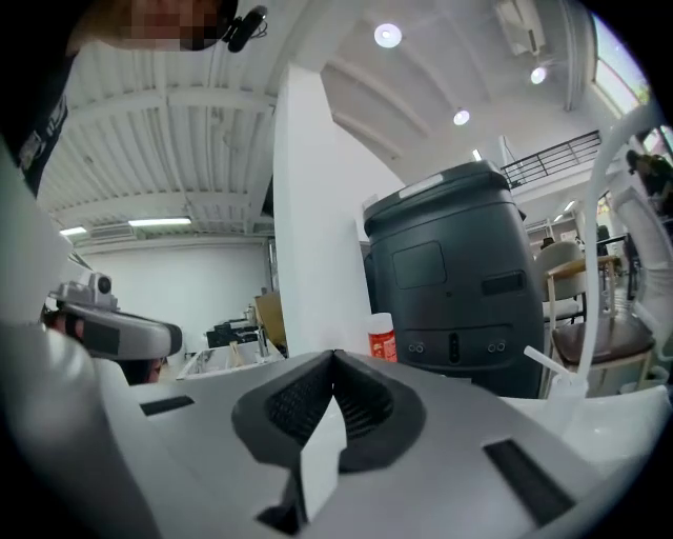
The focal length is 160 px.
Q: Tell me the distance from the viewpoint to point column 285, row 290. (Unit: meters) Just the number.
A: 0.490
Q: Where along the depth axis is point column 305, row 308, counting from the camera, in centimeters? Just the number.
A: 39.3
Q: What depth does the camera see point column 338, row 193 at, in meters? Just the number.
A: 0.532
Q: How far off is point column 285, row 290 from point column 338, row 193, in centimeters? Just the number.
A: 38.0
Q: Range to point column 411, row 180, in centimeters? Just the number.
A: 499.1
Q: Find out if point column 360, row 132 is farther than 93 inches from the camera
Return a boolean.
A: true
